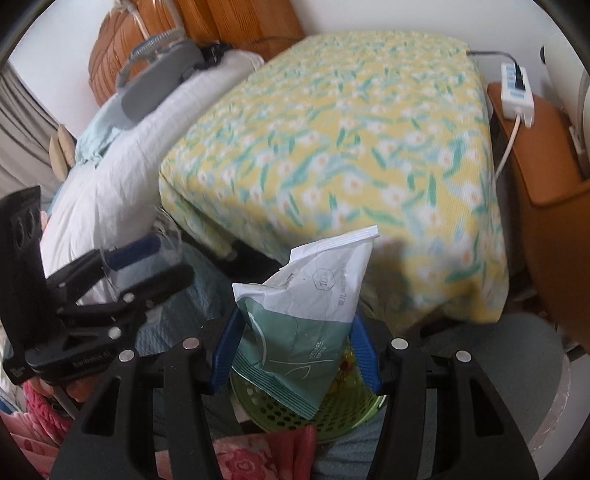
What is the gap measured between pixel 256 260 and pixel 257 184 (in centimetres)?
27.3

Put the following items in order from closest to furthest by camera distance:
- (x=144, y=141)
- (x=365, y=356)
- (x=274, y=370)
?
(x=365, y=356), (x=274, y=370), (x=144, y=141)

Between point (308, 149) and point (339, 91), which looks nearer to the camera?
point (308, 149)

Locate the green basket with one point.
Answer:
(291, 410)

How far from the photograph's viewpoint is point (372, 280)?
0.173 meters

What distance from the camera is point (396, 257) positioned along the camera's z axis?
135 millimetres

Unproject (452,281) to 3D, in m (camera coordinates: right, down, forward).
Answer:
(0.098, 0.023, 0.115)

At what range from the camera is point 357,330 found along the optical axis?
0.301 ft

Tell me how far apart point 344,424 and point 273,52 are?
751 millimetres

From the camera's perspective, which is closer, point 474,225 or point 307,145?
point 474,225

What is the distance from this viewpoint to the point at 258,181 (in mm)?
190

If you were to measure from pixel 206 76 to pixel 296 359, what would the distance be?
487 millimetres

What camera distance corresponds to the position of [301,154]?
187 mm

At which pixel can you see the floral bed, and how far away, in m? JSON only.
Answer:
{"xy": [332, 129], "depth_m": 0.190}

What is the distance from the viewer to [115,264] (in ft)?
0.504

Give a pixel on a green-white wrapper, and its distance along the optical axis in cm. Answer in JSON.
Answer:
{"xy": [306, 318], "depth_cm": 9.2}

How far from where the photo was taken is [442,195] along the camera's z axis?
0.126 metres

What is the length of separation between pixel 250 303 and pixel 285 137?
0.171 m

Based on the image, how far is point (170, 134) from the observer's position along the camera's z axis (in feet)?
1.009

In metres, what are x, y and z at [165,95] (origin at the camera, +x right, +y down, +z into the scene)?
(-0.281, -0.324, 0.360)
